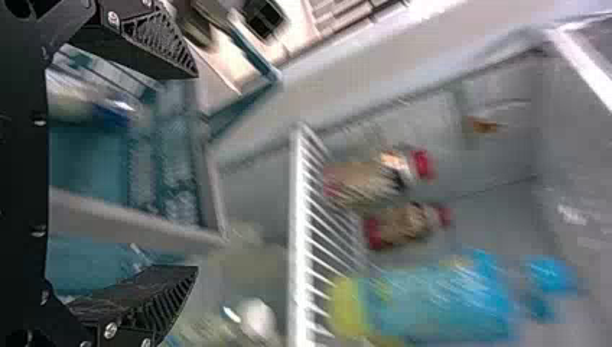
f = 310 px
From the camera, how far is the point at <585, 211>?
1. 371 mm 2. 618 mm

1

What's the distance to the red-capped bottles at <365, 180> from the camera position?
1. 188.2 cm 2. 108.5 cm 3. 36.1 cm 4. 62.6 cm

3

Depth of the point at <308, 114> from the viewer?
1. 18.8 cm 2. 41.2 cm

2

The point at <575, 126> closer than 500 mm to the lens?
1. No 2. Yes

2

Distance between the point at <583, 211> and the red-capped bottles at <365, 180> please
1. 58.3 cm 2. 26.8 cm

2

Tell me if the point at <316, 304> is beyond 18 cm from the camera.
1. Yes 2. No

1

